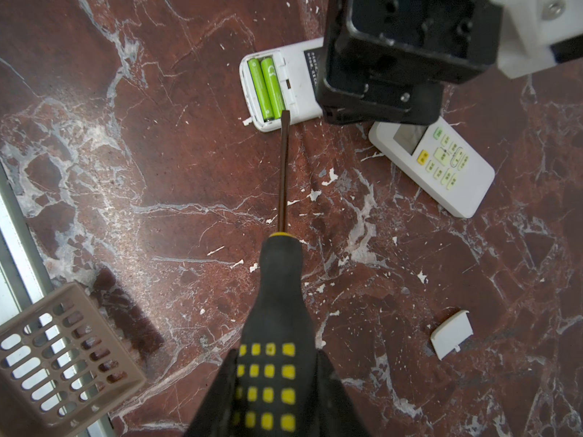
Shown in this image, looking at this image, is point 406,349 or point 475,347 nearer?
point 406,349

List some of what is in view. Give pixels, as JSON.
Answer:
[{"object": "yellow-and-black-handled screwdriver", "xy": [272, 322]}]

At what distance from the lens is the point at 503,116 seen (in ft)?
0.915

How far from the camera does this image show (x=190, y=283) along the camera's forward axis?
0.201 meters

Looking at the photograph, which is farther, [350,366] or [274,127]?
[350,366]

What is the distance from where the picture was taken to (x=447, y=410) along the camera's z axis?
28.8 cm

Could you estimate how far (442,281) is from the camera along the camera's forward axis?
0.273 metres

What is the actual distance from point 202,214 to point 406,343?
23.9 centimetres

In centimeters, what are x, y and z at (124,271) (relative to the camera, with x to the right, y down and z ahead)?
(-13.3, 4.0, 18.6)

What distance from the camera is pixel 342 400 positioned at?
0.061m

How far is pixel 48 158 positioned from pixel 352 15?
0.216 meters

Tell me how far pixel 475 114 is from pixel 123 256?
0.355 m

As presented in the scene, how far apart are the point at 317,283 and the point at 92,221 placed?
193mm

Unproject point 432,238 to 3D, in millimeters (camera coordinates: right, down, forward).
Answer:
(144, 19, 265)

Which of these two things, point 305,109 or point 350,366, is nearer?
point 305,109

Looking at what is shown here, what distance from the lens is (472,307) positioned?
0.286 m

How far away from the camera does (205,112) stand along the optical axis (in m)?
0.196

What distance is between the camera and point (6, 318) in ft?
0.541
